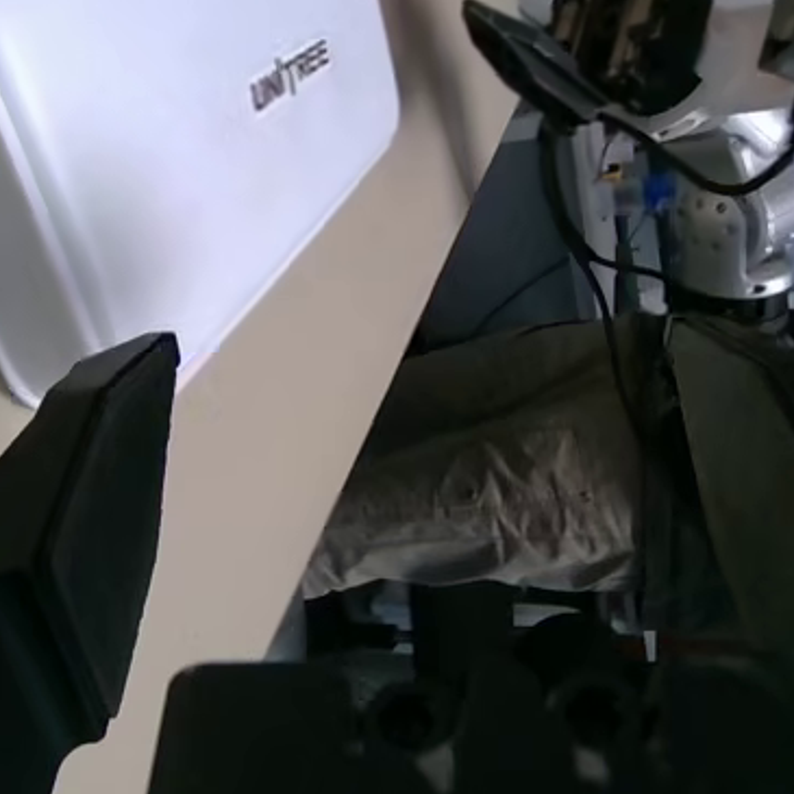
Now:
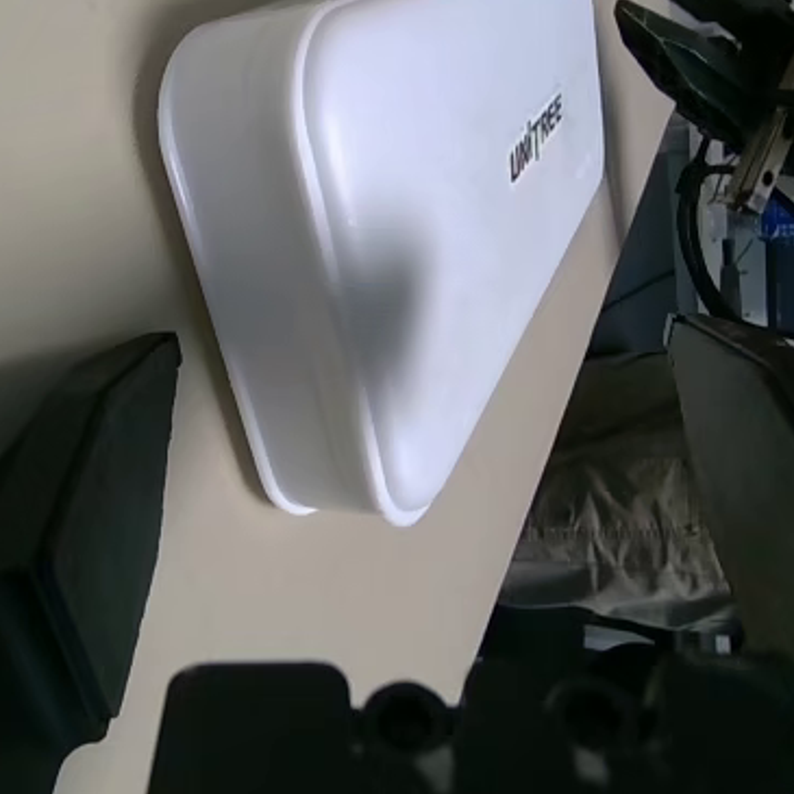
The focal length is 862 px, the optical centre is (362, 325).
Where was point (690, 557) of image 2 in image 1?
[586, 522]
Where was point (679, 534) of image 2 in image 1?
[575, 500]
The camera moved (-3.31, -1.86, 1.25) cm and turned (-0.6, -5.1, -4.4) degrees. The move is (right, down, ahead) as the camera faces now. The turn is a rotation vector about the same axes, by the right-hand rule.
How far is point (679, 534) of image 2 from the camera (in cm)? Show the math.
Match in image 1: (575, 500)
Lens distortion: small
Without the rotation = (575, 500) rotated by (0.6, 5.1, 4.4) degrees = (644, 514)
Shift in x = 644 − 679 = -35 px
Pixels from centre = 644 − 362 = 282 px
Depth = (focal length × move right − pixels from centre × move ahead) ÷ shift = (862 × (-3.31) − 282 × 1.25) ÷ (-35) = (-2853.22 − 352.5) ÷ (-35) = -3205.72 ÷ (-35) = 91.6 cm
